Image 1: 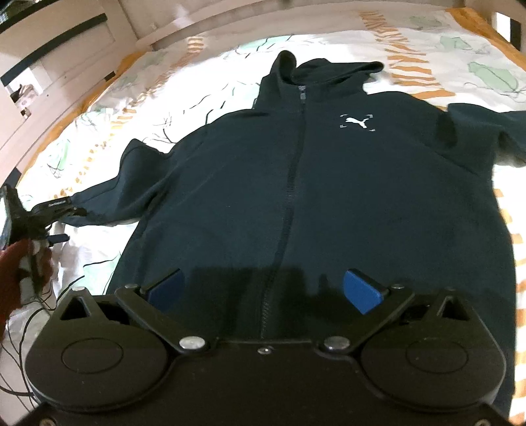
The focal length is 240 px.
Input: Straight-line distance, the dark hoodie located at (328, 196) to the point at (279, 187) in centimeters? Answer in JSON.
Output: {"result_cm": 5.5}
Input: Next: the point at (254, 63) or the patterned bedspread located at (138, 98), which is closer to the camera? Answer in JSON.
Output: {"result": "point at (254, 63)"}
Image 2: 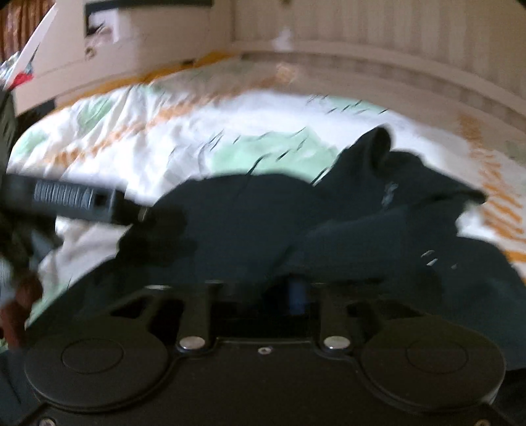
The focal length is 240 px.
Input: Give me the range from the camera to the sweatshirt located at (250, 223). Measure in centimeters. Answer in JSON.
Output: {"result_cm": 23.8}
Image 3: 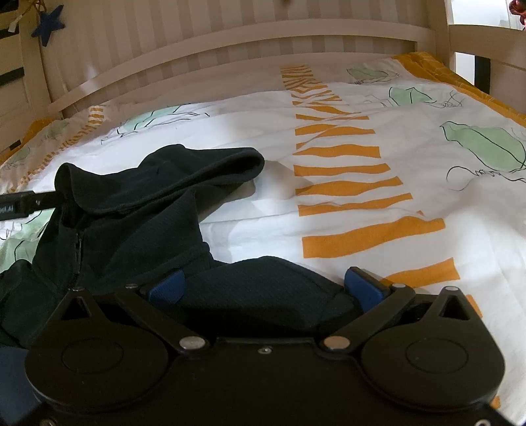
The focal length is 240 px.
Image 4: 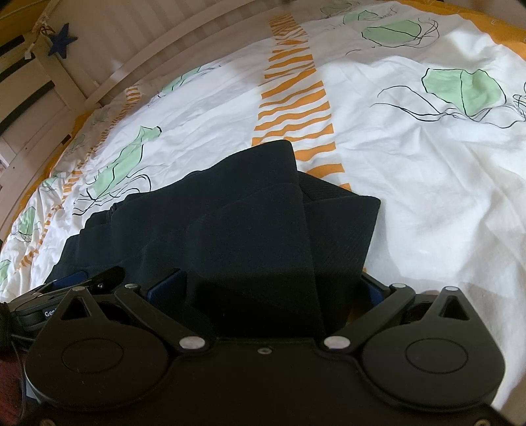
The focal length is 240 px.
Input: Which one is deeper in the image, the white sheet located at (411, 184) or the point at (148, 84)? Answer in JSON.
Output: {"result": "point at (148, 84)"}
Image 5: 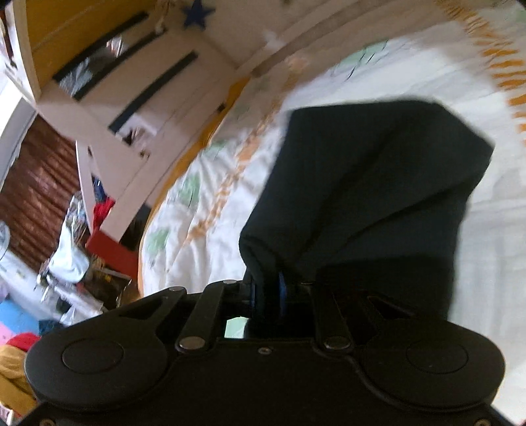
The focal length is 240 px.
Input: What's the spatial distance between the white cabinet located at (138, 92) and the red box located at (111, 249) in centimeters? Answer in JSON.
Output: {"result_cm": 78.9}
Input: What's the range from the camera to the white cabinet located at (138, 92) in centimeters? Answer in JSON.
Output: {"result_cm": 101.3}
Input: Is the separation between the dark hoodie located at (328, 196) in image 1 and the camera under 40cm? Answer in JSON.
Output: {"result": true}
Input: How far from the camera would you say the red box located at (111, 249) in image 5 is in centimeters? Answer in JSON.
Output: {"result_cm": 93.8}
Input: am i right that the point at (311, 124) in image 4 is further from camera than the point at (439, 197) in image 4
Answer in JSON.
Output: {"result": true}
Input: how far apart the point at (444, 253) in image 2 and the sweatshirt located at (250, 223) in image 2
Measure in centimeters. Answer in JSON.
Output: {"result_cm": 20.4}
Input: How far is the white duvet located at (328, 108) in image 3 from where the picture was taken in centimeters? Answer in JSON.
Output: {"result_cm": 36.3}
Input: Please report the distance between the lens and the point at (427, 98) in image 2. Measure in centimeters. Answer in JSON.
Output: {"result_cm": 75.0}
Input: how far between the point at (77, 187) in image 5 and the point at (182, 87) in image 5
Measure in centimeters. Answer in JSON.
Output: {"result_cm": 203.6}
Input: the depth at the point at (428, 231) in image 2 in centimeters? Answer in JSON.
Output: {"result_cm": 22.2}
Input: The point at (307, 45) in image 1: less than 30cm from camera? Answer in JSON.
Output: {"result": false}
